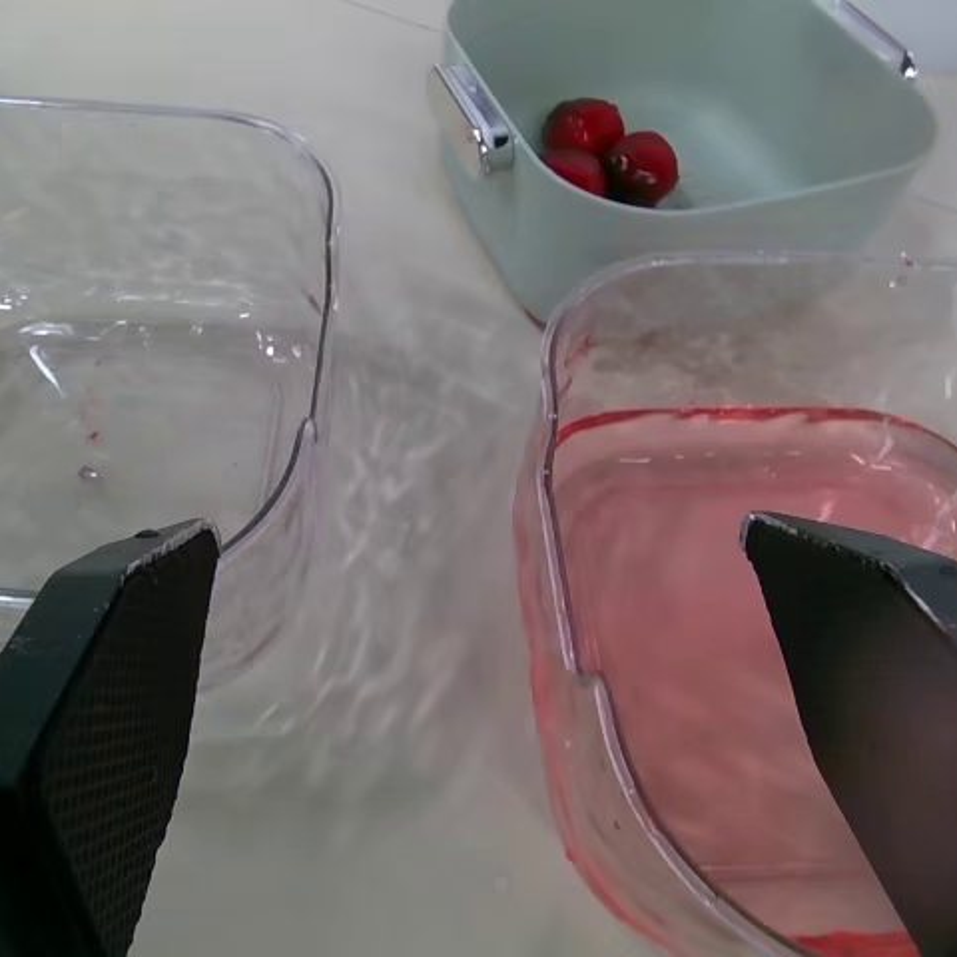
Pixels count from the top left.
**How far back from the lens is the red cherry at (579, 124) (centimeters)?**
32.1 cm

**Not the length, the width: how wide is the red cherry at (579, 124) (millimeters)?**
32 mm

